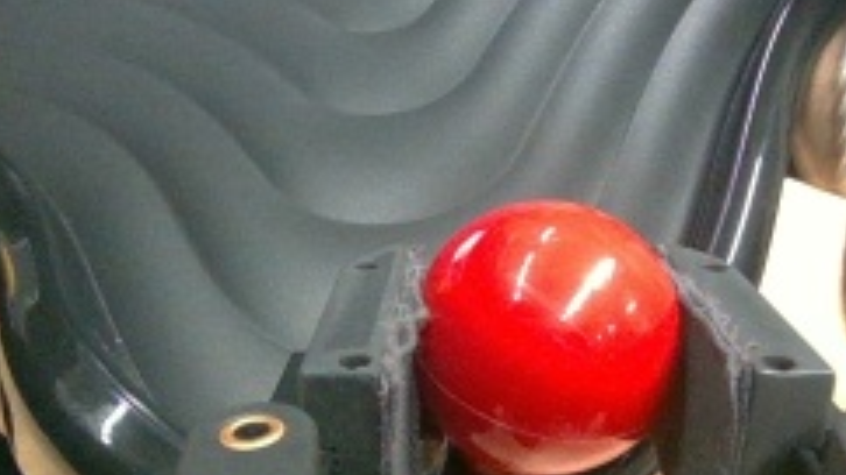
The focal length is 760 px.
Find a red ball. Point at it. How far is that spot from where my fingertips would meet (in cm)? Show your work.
Where the fingertips would meet: pixel (531, 330), depth ≈ 11.2 cm
Red ball: pixel (550, 344), depth ≈ 8.2 cm
Forward = object depth − fingertip depth = 8.2 − 11.2 = -3.0 cm
Right of the fingertips ≈ -0.1 cm
Down from the fingertips ≈ 0.0 cm
Straight-line distance = √(forward² + right² + down²) = √((-3.0)² + (-0.1)² + 0.0²) = 3.0 cm
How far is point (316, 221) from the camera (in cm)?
17.2
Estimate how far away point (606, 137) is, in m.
0.193
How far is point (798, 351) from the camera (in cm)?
7.7
